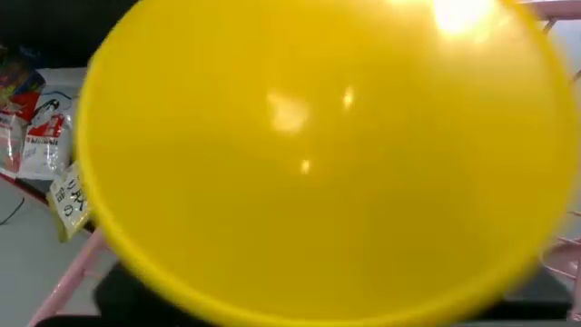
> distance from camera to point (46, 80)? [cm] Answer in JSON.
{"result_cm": 57.4}
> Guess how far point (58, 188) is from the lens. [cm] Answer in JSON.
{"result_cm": 46.1}
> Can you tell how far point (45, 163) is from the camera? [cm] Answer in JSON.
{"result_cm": 50.9}
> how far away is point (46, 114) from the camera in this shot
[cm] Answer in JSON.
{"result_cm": 53.5}
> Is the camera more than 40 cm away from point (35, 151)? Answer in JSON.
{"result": true}
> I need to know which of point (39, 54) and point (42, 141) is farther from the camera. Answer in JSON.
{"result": "point (39, 54)"}
